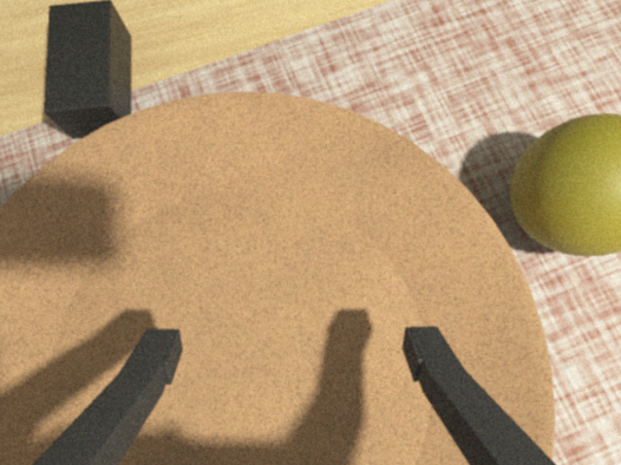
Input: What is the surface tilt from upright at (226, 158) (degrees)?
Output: about 69 degrees
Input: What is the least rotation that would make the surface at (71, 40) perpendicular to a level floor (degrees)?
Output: about 90 degrees
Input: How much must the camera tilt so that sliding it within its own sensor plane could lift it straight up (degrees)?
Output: about 74 degrees
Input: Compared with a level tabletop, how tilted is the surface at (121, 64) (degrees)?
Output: about 90 degrees
